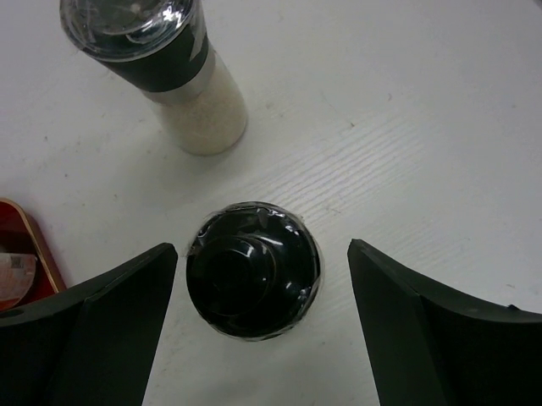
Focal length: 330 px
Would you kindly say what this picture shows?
It shows two dark gripper fingers on either side of a shiny black round object on a pale surface, with a clear-topped container nearby and part of a red object at the left edge.
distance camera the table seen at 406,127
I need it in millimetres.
~253 mm
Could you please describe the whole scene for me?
A round, glossy black object, possibly the top of a container, sits on a pale surface between two dark gripper fingers. Behind it stands a container with a clear top, a dark band and pale contents. At the left edge, part of a red object with something pale inside it is visible.
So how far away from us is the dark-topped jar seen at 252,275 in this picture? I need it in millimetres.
~114 mm
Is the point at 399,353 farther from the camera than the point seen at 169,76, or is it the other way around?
the point seen at 169,76
